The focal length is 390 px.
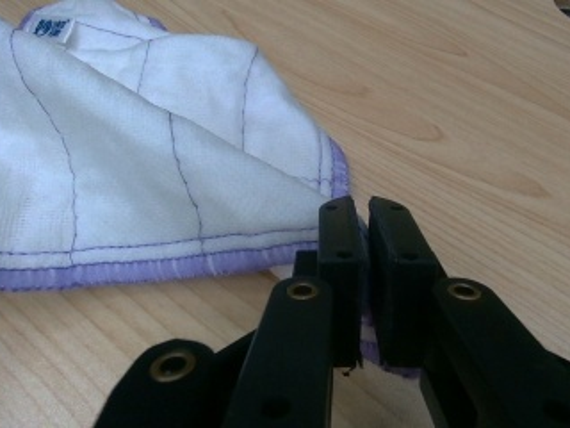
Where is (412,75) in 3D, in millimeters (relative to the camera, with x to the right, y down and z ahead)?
(65, -70, 192)

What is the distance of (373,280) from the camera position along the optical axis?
3.55 inches

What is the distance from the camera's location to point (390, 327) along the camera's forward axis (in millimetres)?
77

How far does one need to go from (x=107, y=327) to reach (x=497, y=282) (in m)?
0.135

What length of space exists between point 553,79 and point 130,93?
0.671 feet

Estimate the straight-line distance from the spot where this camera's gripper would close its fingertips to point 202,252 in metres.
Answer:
0.045

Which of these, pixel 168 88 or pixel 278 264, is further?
pixel 168 88

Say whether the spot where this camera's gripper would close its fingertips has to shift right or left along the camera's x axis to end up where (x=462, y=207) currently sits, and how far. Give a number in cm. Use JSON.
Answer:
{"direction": "right", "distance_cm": 5.3}

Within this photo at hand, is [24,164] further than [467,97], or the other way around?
[467,97]

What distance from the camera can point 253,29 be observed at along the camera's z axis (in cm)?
21.1

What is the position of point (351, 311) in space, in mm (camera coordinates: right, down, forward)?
(14, 20, 77)

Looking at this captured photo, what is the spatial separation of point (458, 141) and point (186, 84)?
0.408 feet

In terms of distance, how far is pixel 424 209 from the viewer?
5.95 inches

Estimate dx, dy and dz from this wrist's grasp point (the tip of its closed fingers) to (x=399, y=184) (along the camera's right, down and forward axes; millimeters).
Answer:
(28, -21, 46)

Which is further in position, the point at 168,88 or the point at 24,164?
the point at 168,88

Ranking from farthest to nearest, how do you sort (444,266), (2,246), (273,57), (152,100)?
(273,57), (152,100), (444,266), (2,246)

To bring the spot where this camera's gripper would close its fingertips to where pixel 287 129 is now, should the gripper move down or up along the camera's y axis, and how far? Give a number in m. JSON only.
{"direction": "up", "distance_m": 0.044}

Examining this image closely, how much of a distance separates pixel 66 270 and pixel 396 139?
13.3 cm

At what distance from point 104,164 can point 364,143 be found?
10.2 centimetres

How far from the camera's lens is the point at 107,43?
191mm

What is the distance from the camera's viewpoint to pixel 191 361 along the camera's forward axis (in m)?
0.061

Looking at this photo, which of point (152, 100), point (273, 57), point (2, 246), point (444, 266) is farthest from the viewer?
point (273, 57)

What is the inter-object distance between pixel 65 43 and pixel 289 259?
0.504ft

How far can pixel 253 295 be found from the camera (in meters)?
0.124

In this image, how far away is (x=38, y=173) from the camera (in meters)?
0.125

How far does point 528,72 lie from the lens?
19.4cm

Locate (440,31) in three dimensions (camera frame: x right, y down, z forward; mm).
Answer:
(88, -104, 211)
